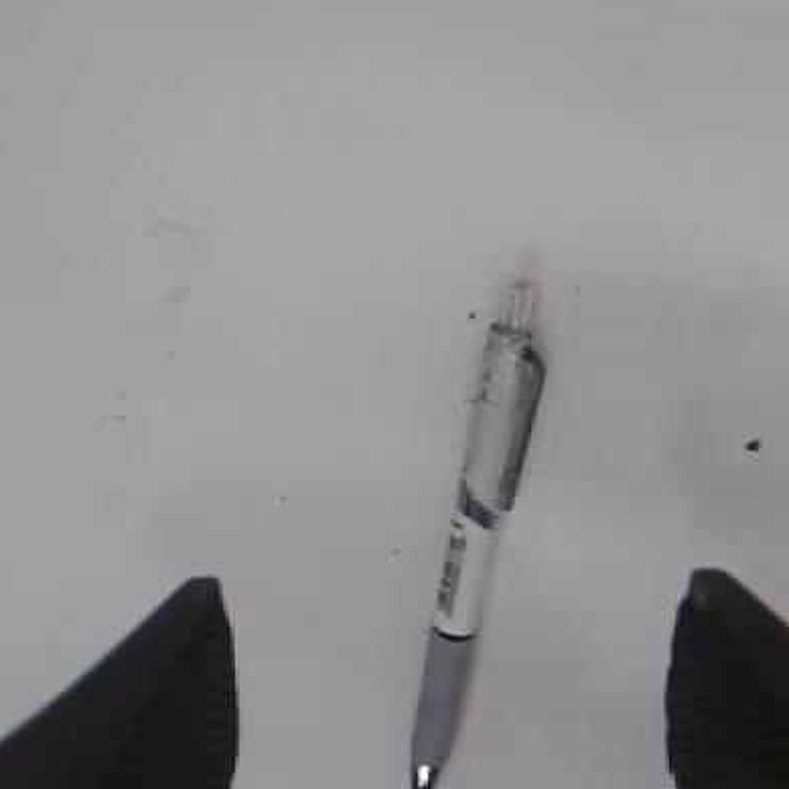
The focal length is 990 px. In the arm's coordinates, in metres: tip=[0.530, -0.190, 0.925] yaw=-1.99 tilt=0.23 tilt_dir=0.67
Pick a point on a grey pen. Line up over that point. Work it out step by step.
Grey pen: pixel (512, 386)
Where the gripper would land: (547, 323)
Offset right in the image ~ -0.007 m
Offset up in the image ~ -0.013 m
Image right, in the arm's axes = (cos(yaw), sin(yaw)) = (cos(-1.99), sin(-1.99)) = (-0.407, -0.913)
Image up, in the arm's axes = (-sin(yaw), cos(yaw)) = (0.913, -0.407)
Move = offset right * image right + offset up * image up = -0.007 * (-0.407, -0.913) + (-0.013) * (0.913, -0.407) = (-0.009, 0.012) m
Goal = tip + move = (0.530, -0.190) + (-0.009, 0.012) = (0.521, -0.178) m
Length of the move = sqrt((-0.009)**2 + 0.012**2) = 0.015 m
Already lined up (within 0.02 m)? 0.015 < 0.02, so yes
